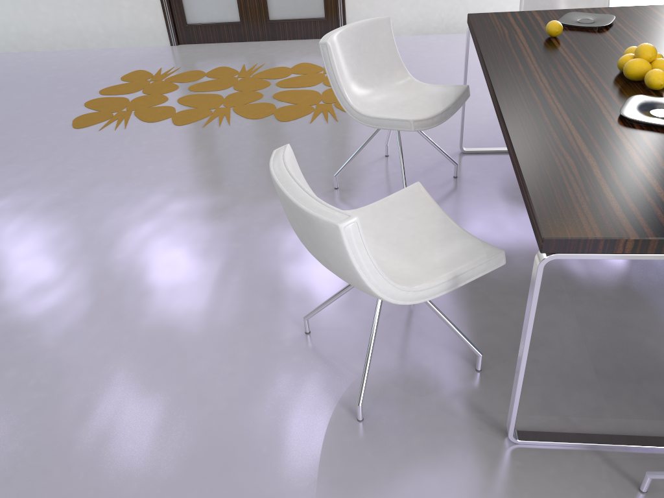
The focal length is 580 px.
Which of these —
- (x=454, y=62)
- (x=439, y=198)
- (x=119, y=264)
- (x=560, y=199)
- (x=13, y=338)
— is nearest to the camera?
(x=560, y=199)

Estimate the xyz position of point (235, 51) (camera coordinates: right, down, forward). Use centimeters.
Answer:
(-91, -186, 541)

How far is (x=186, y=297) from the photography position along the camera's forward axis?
2493 mm

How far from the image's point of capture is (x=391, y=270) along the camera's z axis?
1.79m

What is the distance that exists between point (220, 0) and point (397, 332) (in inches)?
173

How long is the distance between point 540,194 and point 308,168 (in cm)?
204

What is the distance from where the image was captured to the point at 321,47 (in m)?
2.73

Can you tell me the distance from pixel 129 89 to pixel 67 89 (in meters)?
0.57

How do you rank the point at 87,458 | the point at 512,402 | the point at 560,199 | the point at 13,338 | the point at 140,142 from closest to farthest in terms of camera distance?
the point at 560,199, the point at 512,402, the point at 87,458, the point at 13,338, the point at 140,142

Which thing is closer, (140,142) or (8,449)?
(8,449)

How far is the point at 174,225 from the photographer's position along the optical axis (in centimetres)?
298

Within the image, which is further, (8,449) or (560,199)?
(8,449)

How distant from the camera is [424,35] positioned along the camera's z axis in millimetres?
5410

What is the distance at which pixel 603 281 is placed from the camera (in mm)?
2390

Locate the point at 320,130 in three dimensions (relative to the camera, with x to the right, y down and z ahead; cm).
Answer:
(-8, -79, 382)

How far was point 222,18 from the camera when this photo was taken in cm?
555

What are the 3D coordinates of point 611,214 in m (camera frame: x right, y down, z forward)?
(0.68, -0.08, 1.40)

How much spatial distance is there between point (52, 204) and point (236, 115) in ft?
4.71

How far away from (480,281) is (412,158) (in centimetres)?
118

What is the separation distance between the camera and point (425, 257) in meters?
1.84

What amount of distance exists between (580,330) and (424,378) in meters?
0.64

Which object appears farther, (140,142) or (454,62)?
(454,62)

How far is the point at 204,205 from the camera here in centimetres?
313
